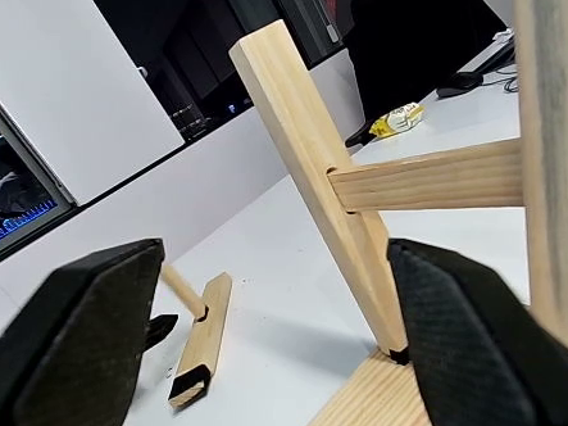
Prompt: Find the distance between the point at (319, 198) and the camera. (in inches)
Response: I'd estimate 9.4 inches.

Prompt: From the camera's point of view, is the point at (99, 205) or the point at (480, 311) farther away?
Response: The point at (99, 205) sits farther back.

Prompt: what is distance of the point at (521, 131) to the camera
(in inches)
Response: Somewhere near 5.2 inches.

